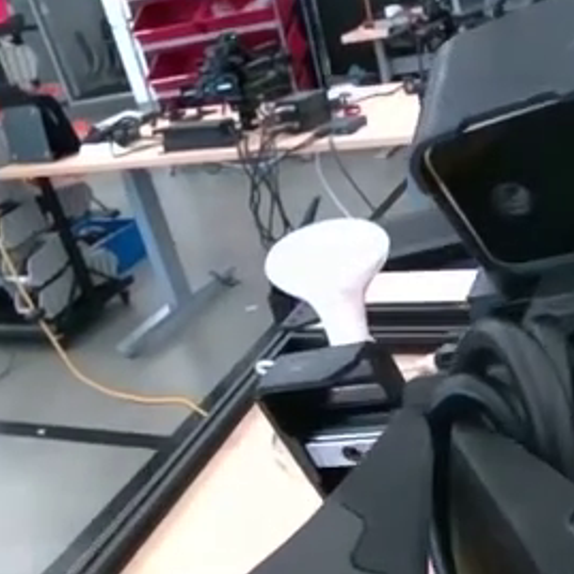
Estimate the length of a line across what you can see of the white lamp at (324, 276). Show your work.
Actual size ≈ 7.8 cm
Endpoints: (265, 264), (367, 286)
Apparent size = √((367 − 265)² + (286 − 264)²) = 104 px
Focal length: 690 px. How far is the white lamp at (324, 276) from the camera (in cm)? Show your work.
Distance = focal length × actual size / apparent size = 690 × 7.8 / 104 = 51.8 cm
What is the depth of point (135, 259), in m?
3.408
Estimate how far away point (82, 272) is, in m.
3.035
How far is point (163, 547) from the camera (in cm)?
51.0
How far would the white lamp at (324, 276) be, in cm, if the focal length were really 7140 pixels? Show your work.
Distance = focal length × actual size / apparent size = 7140 × 7.8 / 104 = 535.5 cm
